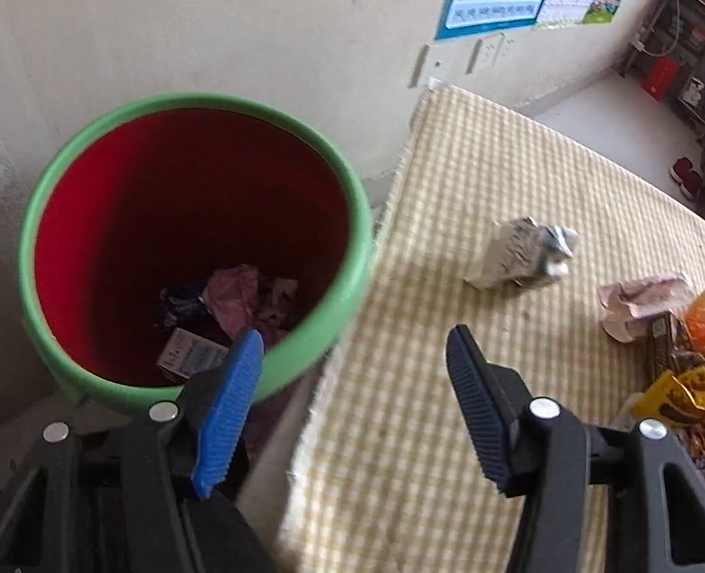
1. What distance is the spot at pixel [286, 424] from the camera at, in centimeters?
20.3 centimeters.
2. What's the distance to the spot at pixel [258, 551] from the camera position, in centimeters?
15.6 centimeters.
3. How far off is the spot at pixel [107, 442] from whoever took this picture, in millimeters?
73 millimeters.
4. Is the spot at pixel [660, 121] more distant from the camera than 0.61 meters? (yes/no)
Yes.
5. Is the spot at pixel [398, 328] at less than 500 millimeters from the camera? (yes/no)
Yes.
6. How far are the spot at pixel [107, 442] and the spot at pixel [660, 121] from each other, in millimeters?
2346 millimeters.
